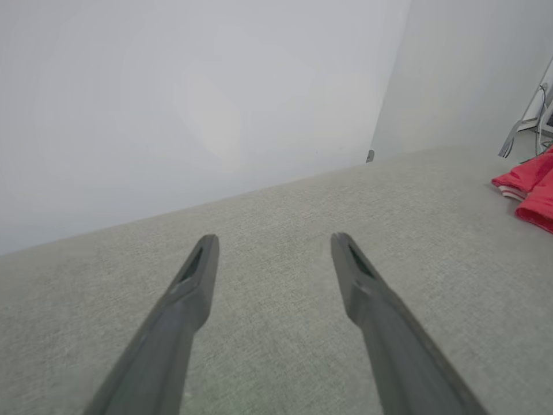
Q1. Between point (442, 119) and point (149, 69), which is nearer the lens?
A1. point (149, 69)

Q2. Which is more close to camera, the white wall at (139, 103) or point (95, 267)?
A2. point (95, 267)

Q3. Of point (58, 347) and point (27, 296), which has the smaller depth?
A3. point (58, 347)

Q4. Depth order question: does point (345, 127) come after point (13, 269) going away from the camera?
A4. yes

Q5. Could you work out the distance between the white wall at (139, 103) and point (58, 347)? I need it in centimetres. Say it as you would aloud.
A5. twenty-eight centimetres

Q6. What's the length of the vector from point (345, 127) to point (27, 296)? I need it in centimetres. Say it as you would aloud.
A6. fifty-two centimetres

